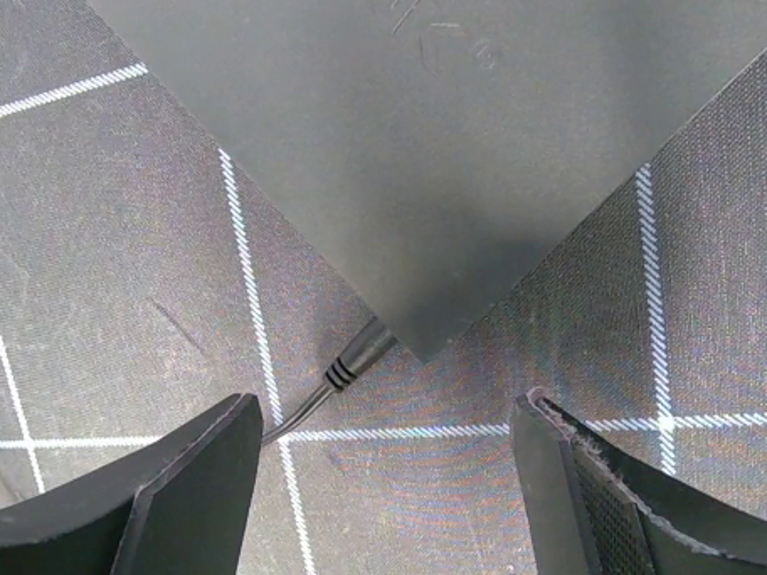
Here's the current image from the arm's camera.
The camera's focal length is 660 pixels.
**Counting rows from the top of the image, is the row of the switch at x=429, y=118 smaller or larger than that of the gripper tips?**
smaller

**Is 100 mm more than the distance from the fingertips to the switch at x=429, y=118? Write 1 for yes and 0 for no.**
1

